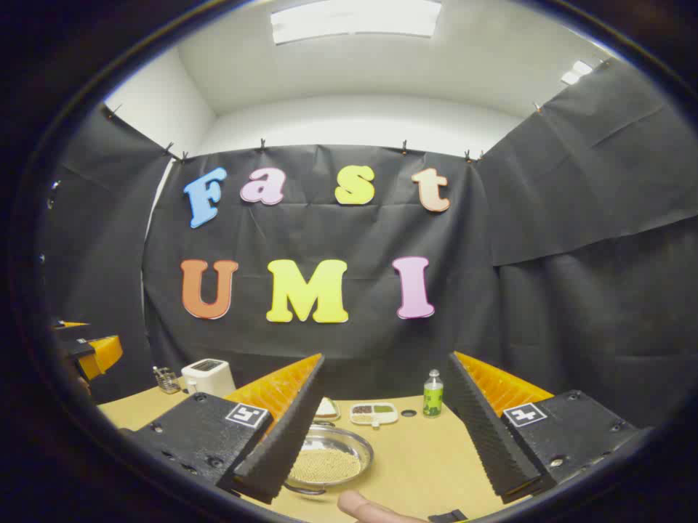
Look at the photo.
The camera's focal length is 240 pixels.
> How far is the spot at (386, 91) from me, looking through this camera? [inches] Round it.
61 in
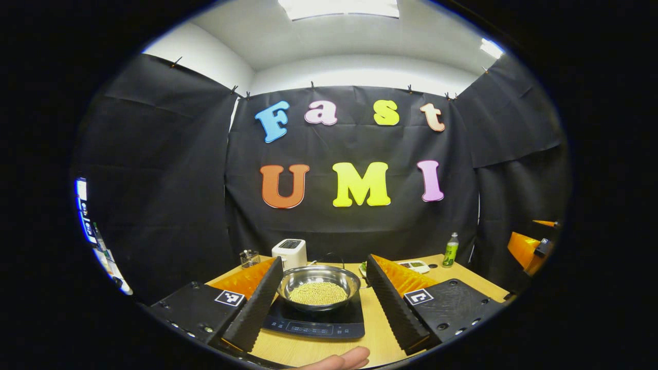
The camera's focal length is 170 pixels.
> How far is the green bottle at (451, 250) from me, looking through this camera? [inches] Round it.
21 in
